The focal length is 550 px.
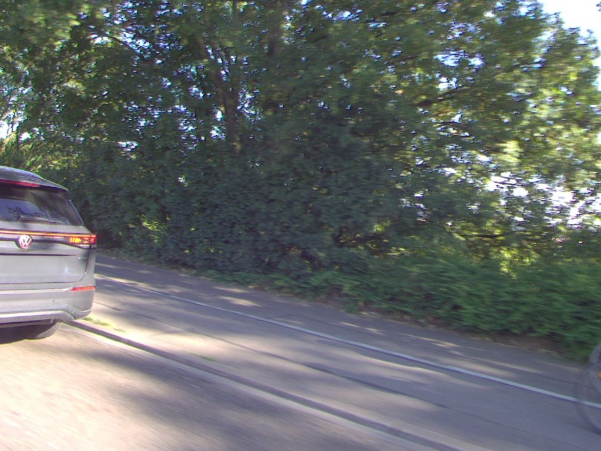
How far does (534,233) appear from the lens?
10.4 metres

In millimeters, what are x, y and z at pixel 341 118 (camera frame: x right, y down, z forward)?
(715, -1774, 9521)

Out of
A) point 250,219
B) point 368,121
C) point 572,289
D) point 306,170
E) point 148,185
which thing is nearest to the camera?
point 572,289

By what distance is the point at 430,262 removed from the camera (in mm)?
9118

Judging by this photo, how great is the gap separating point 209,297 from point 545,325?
5179 millimetres

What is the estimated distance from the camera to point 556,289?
763 centimetres

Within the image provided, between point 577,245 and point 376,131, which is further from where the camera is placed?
point 376,131

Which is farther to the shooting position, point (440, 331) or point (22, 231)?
point (440, 331)

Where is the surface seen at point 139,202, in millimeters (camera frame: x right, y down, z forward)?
(-3353, -471, 12005)

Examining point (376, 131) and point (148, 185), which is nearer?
point (376, 131)

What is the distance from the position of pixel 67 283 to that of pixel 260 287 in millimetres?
6019

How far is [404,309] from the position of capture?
852 cm

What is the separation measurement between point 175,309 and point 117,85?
6.09 m

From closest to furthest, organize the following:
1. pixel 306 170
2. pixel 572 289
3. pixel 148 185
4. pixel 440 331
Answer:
pixel 572 289
pixel 440 331
pixel 306 170
pixel 148 185

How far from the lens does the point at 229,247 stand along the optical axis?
11.1m

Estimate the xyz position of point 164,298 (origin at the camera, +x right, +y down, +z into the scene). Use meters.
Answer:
(-2.08, 1.09, 8.75)

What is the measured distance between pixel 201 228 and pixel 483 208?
221 inches

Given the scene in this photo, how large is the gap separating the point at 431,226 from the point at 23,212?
247 inches

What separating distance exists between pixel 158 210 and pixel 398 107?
581 centimetres

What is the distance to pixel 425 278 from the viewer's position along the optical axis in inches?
339

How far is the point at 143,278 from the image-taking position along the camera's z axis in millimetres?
10611

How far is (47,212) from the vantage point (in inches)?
214

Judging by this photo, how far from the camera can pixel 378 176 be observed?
9.48m
